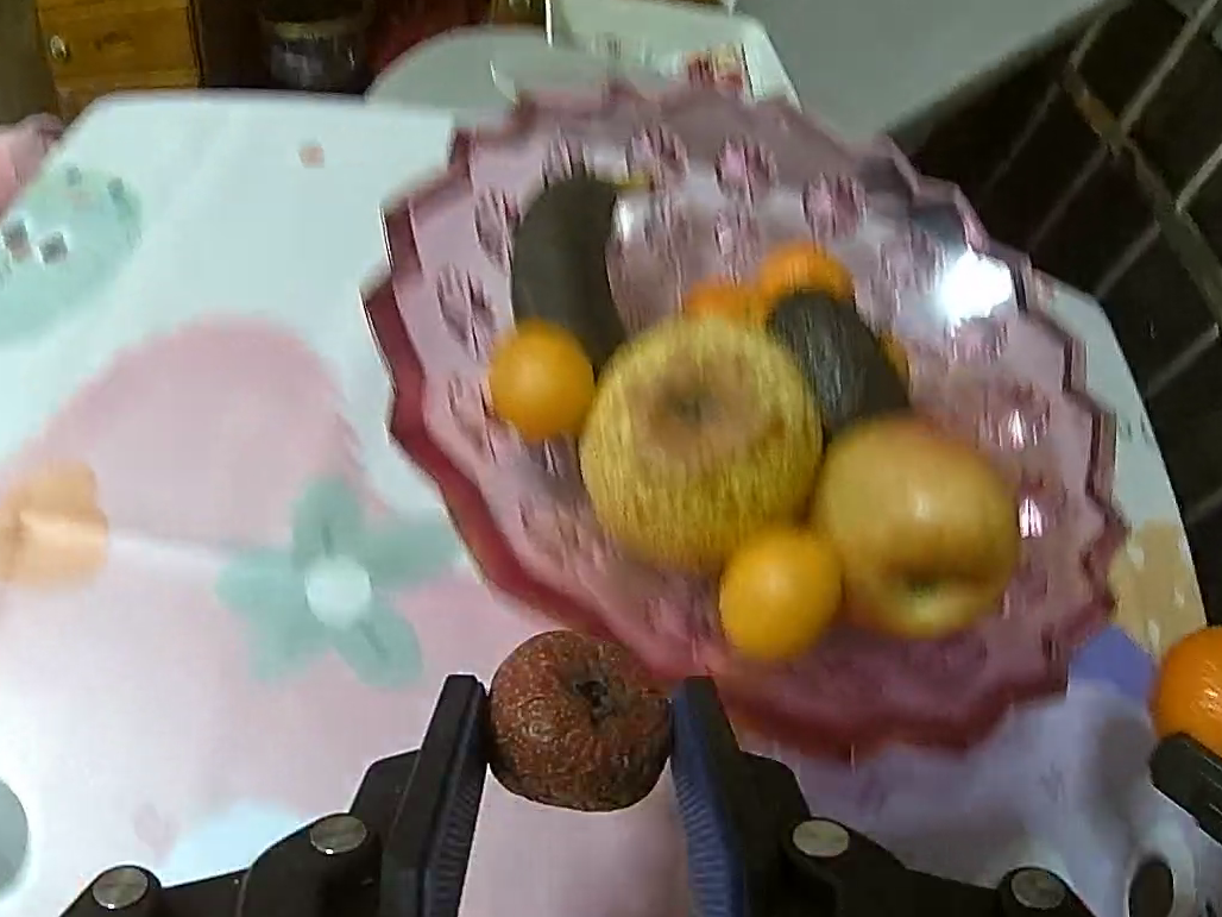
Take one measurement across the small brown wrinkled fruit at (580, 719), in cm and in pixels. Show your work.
Physical span: about 2.9 cm
Edges: (580, 633), (580, 811)
Span in the image = 811 - 633 = 178 px
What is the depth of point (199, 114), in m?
0.312
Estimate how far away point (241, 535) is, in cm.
22.1
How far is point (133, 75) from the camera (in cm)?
92.9
